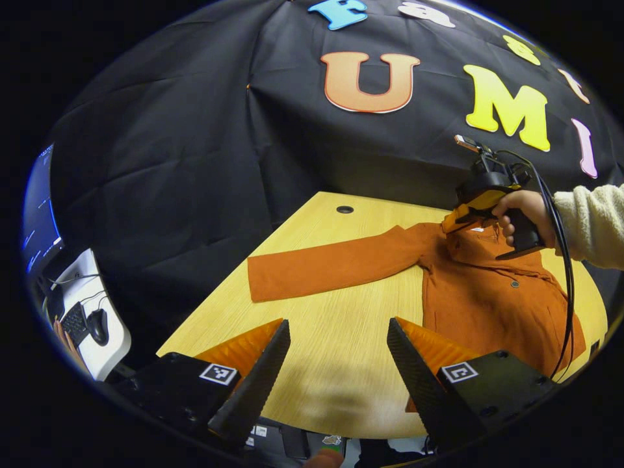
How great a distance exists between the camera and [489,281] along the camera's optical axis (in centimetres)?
30.0

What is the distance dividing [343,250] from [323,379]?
306mm

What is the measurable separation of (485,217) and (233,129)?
0.785 metres

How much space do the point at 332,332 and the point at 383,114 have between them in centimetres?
64.2

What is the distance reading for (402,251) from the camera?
42.4cm

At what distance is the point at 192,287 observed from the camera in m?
0.762

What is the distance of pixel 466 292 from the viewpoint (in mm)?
295

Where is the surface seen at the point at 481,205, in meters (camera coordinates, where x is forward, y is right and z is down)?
(0.239, 0.257, -0.054)

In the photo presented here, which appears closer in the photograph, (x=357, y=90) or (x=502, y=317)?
(x=502, y=317)

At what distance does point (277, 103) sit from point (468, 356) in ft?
2.650

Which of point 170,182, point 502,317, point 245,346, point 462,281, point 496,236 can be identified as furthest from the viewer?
point 170,182

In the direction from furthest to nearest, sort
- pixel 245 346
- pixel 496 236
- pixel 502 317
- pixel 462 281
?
pixel 496 236 → pixel 462 281 → pixel 502 317 → pixel 245 346

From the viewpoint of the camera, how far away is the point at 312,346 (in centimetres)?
24.5

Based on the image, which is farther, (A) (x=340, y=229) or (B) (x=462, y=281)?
(A) (x=340, y=229)

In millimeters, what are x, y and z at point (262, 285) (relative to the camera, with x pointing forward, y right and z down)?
(354, -91, 102)

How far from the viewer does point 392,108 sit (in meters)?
0.478

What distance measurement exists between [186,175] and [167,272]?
1.422ft

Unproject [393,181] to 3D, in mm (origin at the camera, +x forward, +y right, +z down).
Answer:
(634, 267, -201)

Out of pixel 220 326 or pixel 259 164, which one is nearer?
pixel 220 326

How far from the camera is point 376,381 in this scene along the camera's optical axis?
0.608ft

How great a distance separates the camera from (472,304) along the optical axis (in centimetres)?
26.6

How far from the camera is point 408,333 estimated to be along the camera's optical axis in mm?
110

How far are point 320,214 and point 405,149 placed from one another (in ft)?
1.151
